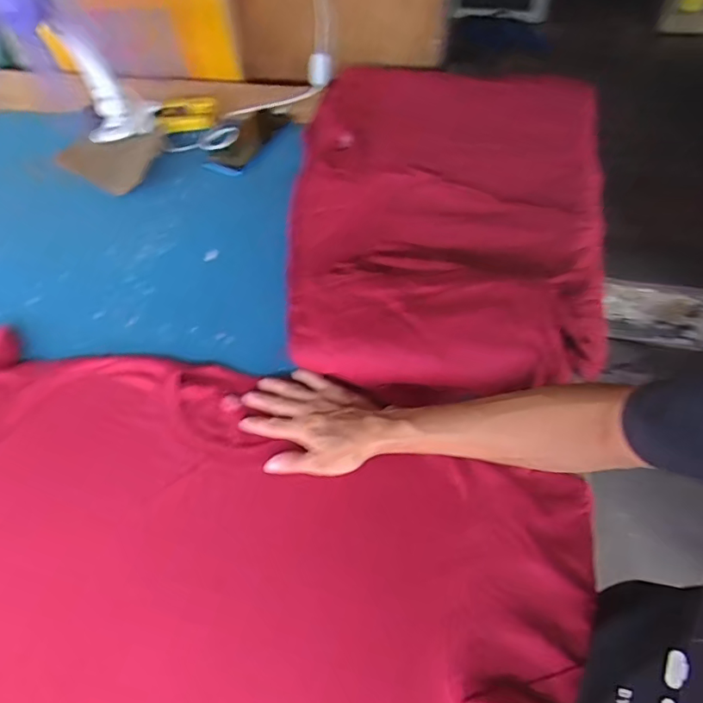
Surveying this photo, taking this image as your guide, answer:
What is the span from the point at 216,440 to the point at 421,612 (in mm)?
288

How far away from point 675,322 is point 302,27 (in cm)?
125.3

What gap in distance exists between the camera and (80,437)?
619mm

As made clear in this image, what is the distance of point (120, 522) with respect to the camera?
56.4cm

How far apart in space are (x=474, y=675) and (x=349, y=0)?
1013 millimetres

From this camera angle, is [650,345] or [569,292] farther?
[650,345]

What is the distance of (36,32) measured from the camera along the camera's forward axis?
72.1 centimetres

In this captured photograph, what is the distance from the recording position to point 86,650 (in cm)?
50.4

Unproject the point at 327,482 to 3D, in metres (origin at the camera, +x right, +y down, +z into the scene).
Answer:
(-0.025, 0.140, 0.562)

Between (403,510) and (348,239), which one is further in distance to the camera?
(348,239)

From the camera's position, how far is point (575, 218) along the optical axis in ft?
2.318

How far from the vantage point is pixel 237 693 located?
18.63 inches

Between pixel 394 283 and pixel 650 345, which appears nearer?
pixel 394 283

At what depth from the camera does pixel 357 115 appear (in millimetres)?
794

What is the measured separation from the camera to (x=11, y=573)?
1.792 ft

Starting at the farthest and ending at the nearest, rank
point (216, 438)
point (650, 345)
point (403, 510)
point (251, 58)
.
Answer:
point (650, 345) > point (251, 58) > point (216, 438) > point (403, 510)

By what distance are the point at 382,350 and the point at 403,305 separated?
6.0 cm

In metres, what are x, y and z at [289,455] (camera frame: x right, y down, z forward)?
(-0.069, 0.114, 0.578)

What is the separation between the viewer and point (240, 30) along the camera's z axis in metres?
0.988

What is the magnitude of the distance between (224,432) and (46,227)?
0.501 metres

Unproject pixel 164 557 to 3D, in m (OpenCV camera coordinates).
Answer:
(-0.193, 0.213, 0.542)

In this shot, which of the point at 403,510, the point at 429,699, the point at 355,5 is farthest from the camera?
the point at 355,5

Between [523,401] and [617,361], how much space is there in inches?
49.33
